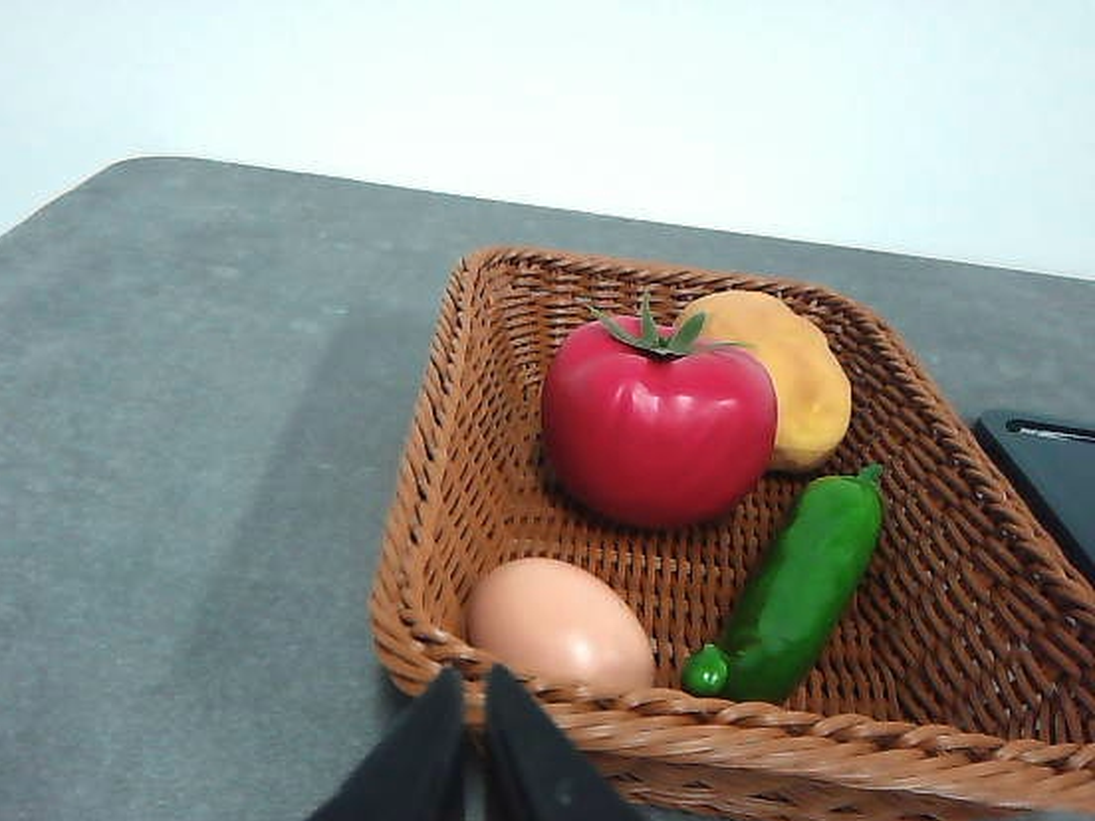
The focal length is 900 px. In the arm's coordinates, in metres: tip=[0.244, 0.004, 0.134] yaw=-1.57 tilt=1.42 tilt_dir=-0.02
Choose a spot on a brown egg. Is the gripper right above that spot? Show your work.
Brown egg: pixel (560, 627)
Spot straight below the gripper: below the image
Offset right in the image ≈ 0.028 m
Offset up in the image ≈ 0.098 m
Image right, in the arm's axes = (cos(yaw), sin(yaw)) = (cos(-1.57), sin(-1.57)) = (0.001, -1.000)
Image up, in the arm's axes = (-sin(yaw), cos(yaw)) = (1.000, 0.001)
Move = offset right × image right + offset up × image up = 0.028 × (0.001, -1.000) + 0.098 × (1.000, 0.001) = (0.098, -0.028) m
Goal = tip + move = (0.244, 0.004) + (0.098, -0.028) = (0.342, -0.024) m
Distance to move = √(0.098² + (-0.028)²) = 0.102 m
Lined up (within 0.02 m)? 0.102 ≥ 0.02, so no
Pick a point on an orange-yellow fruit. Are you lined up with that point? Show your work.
Orange-yellow fruit: pixel (798, 367)
Spot straight below the gripper: below the image
Offset right in the image ≈ 0.132 m
Offset up in the image ≈ 0.240 m
Image right, in the arm's axes = (cos(yaw), sin(yaw)) = (cos(-1.57), sin(-1.57)) = (0.001, -1.000)
Image up, in the arm's axes = (-sin(yaw), cos(yaw)) = (1.000, 0.001)
Move = offset right × image right + offset up × image up = 0.132 × (0.001, -1.000) + 0.240 × (1.000, 0.001) = (0.240, -0.132) m
Goal = tip + move = (0.244, 0.004) + (0.240, -0.132) = (0.484, -0.128) m
Distance to move = √(0.240² + (-0.132)²) = 0.274 m
Lined up (within 0.02 m)? 0.274 ≥ 0.02, so no
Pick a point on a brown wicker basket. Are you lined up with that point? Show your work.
Brown wicker basket: pixel (481, 336)
Spot straight below the gripper: below the image
Offset right in the image ≈ 0.007 m
Offset up in the image ≈ 0.264 m
Image right, in the arm's axes = (cos(yaw), sin(yaw)) = (cos(-1.57), sin(-1.57)) = (0.001, -1.000)
Image up, in the arm's axes = (-sin(yaw), cos(yaw)) = (1.000, 0.001)
Move = offset right × image right + offset up × image up = 0.007 × (0.001, -1.000) + 0.264 × (1.000, 0.001) = (0.264, -0.007) m
Goal = tip + move = (0.244, 0.004) + (0.264, -0.007) = (0.508, -0.003) m
Distance to move = √(0.264² + (-0.007)²) = 0.264 m
Lined up (within 0.02 m)? 0.264 ≥ 0.02, so no
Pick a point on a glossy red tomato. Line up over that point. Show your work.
Glossy red tomato: pixel (659, 419)
Spot straight below the gripper: below the image
Offset right in the image ≈ 0.065 m
Offset up in the image ≈ 0.180 m
Image right, in the arm's axes = (cos(yaw), sin(yaw)) = (cos(-1.57), sin(-1.57)) = (0.001, -1.000)
Image up, in the arm's axes = (-sin(yaw), cos(yaw)) = (1.000, 0.001)
Move = offset right × image right + offset up × image up = 0.065 × (0.001, -1.000) + 0.180 × (1.000, 0.001) = (0.180, -0.065) m
Goal = tip + move = (0.244, 0.004) + (0.180, -0.065) = (0.424, -0.061) m
Distance to move = √(0.180² + (-0.065)²) = 0.191 m
Lined up before moving (within 0.02 m)? 0.191 ≥ 0.02, so no
